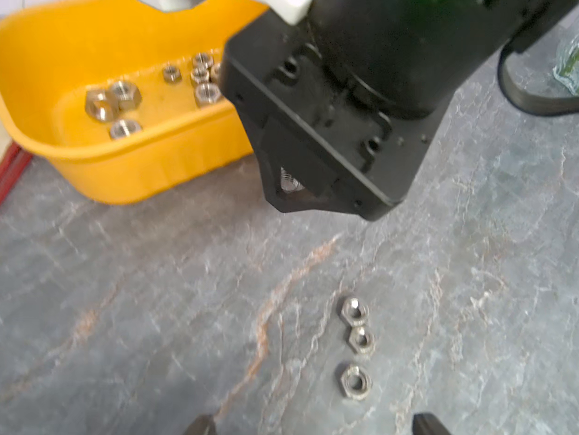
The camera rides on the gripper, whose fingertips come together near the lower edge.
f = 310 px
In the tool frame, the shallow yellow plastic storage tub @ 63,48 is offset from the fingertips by 21 cm left, 11 cm up and 25 cm forward.
